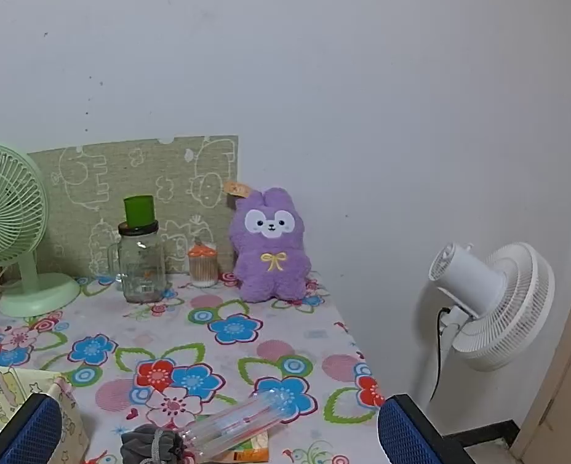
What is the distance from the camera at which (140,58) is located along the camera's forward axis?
0.648 meters

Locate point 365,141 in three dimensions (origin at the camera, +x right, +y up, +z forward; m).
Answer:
(0.171, 0.190, 0.769)

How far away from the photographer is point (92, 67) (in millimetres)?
633

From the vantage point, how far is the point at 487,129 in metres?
0.806

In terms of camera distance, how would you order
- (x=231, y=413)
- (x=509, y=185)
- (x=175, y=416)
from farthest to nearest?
(x=509, y=185)
(x=175, y=416)
(x=231, y=413)

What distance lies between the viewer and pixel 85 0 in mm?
588

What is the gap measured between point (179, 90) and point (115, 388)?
1.792ft

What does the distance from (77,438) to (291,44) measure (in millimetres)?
735

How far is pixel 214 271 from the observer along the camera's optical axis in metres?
0.713

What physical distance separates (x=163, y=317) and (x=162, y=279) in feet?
0.290

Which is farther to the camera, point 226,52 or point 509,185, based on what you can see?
point 509,185

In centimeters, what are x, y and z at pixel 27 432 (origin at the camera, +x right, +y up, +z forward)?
(-6.4, -5.0, 6.9)

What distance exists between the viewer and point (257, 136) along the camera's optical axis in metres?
0.731

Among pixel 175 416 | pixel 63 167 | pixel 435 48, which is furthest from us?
pixel 435 48

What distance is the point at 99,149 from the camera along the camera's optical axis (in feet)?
2.233

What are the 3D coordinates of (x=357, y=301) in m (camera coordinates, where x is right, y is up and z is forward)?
(0.169, -0.158, 0.864)

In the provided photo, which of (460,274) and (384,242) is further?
(384,242)

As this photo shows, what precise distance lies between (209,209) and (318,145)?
256mm

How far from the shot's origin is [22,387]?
274 mm

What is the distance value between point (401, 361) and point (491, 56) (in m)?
0.817

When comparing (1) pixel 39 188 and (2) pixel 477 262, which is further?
(2) pixel 477 262

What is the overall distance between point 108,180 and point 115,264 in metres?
0.182

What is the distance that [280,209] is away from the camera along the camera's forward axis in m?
0.714
